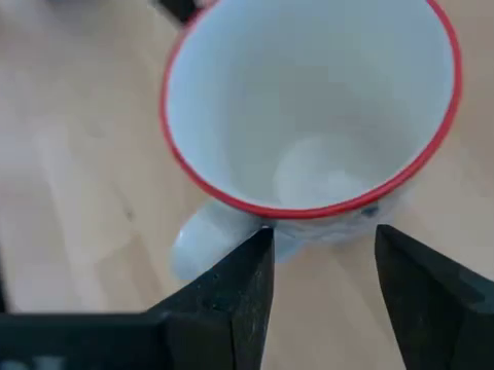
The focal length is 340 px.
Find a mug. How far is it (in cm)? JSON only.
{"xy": [310, 96], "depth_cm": 14.1}
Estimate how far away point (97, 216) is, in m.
0.210
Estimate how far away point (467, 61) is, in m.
0.198
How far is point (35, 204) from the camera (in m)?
0.221
